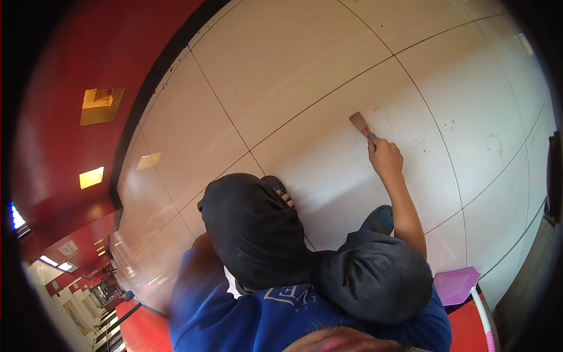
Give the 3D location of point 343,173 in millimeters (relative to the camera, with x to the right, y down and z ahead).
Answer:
(177, -11, 545)

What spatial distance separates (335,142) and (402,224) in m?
0.31

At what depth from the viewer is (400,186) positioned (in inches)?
13.83

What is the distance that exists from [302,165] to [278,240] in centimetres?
34.1

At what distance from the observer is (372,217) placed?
0.54m

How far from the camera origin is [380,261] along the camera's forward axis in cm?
20.4

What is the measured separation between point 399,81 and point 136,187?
178.7 centimetres

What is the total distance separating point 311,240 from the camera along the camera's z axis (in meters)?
0.64

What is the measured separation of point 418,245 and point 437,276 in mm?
536

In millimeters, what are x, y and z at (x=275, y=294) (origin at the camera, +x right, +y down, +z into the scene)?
(-19, 188, 242)

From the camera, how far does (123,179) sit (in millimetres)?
1071

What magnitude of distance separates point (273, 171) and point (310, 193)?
14.6 centimetres

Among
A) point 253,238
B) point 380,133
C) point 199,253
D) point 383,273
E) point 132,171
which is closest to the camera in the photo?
point 383,273

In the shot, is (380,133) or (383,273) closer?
(383,273)

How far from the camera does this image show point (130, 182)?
1.07m

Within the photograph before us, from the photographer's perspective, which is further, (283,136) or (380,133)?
(283,136)

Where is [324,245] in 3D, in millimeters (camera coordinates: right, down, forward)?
(137, 257, 625)

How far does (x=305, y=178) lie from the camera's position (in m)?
0.58

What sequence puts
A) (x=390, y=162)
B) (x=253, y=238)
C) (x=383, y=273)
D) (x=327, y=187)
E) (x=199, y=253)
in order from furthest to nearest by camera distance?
(x=327, y=187) → (x=390, y=162) → (x=199, y=253) → (x=253, y=238) → (x=383, y=273)

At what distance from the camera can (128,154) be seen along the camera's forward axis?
953 mm

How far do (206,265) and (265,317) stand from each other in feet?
0.61

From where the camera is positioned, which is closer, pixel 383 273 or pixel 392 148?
pixel 383 273

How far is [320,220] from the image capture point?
60.4 centimetres
